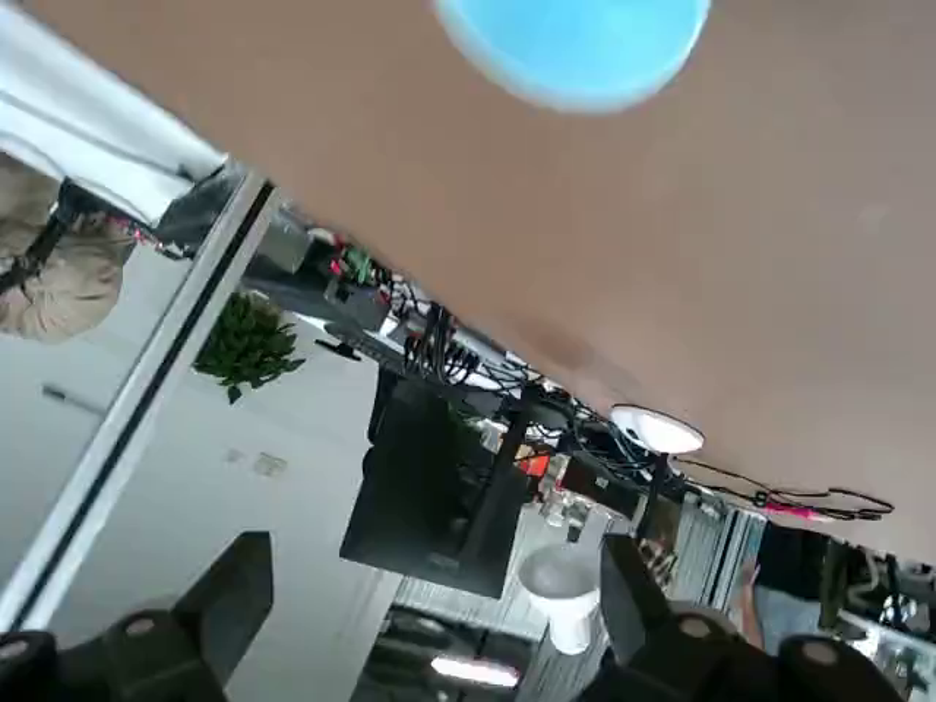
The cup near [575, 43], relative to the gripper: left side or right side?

Right.

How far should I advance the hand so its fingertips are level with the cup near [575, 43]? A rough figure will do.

86 mm.

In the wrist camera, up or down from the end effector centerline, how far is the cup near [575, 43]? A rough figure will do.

Up: 165 mm.

